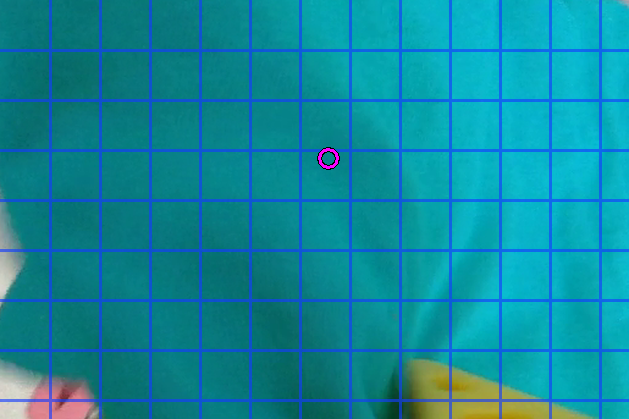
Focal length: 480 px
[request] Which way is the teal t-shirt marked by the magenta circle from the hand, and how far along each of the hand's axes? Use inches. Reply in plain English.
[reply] I'd say 0.1 inches left, 1.6 inches up and 0.8 inches forward.
